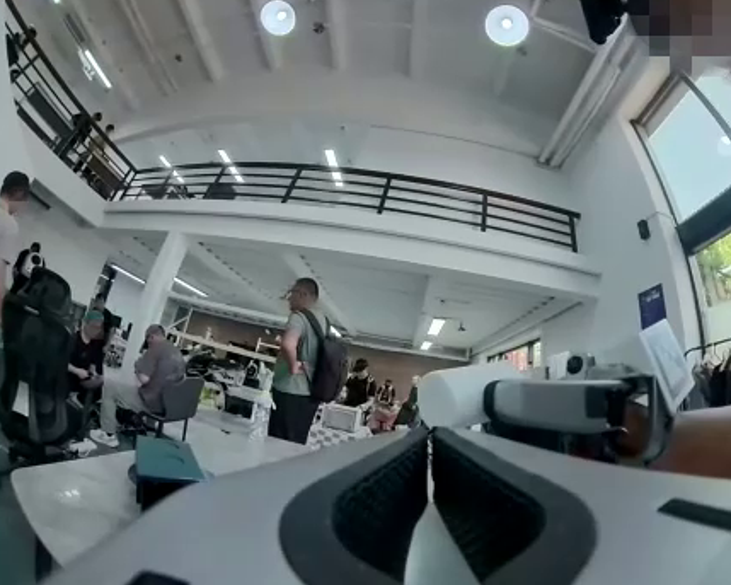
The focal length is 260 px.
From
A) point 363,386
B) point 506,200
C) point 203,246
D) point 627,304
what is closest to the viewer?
point 627,304

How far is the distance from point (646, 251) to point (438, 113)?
357.3 cm

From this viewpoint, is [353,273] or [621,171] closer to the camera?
[621,171]

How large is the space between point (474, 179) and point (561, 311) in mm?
2175

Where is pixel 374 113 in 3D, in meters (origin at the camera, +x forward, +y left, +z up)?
(3.722, -0.017, 2.868)

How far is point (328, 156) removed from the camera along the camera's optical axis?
213.62 inches

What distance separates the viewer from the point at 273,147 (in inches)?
232.25

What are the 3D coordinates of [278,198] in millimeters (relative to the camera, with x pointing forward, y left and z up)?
(3330, 1163, 1213)

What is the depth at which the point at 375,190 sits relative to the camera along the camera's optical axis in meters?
3.190

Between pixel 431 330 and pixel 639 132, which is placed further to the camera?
pixel 431 330

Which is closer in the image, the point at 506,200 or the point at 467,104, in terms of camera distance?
the point at 506,200

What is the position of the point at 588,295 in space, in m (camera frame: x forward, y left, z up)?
(2.153, -2.425, -0.021)

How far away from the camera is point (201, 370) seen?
2656 mm

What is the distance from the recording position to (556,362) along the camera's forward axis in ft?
7.242

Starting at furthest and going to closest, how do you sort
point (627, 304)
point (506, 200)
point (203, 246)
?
point (203, 246)
point (506, 200)
point (627, 304)

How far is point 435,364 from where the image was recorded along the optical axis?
206.01 inches

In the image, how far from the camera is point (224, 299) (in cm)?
620.0

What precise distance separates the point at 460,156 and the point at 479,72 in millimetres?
1640

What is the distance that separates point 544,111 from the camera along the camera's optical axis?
124.71 inches

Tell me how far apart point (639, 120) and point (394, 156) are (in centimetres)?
333.8

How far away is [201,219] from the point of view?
314.6 cm

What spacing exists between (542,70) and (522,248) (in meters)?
3.119

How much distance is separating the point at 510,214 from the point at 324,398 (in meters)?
2.926
